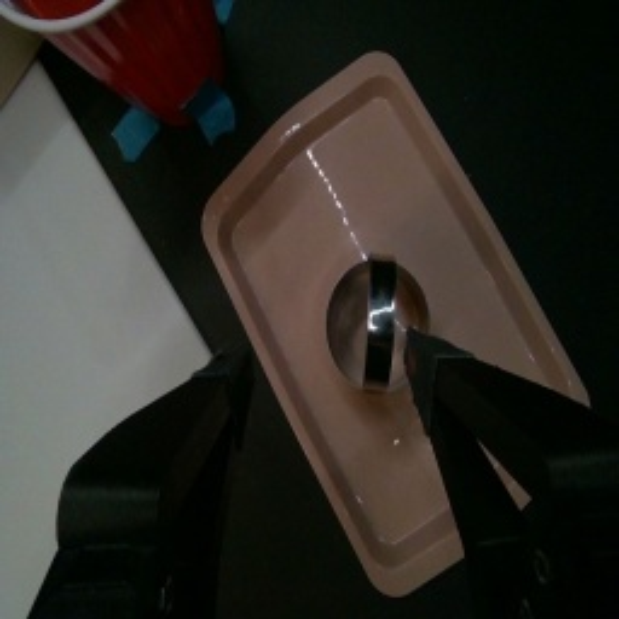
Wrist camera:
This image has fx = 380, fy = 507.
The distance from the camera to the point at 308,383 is ten inches.
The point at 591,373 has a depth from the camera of nine inches.
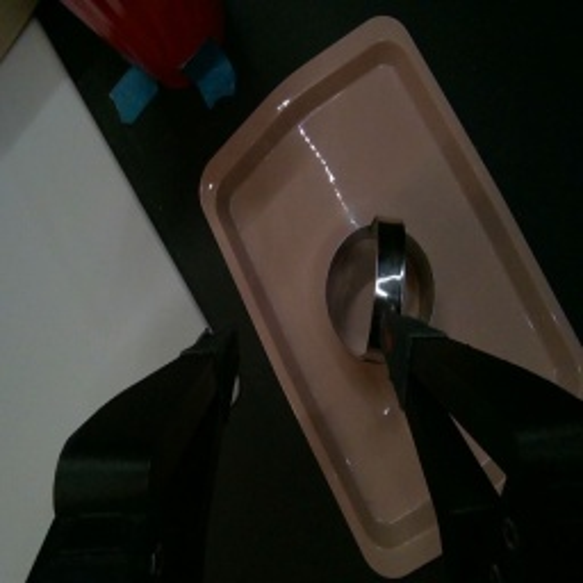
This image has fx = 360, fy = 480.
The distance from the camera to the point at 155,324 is ten inches.
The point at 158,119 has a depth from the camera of ten inches.
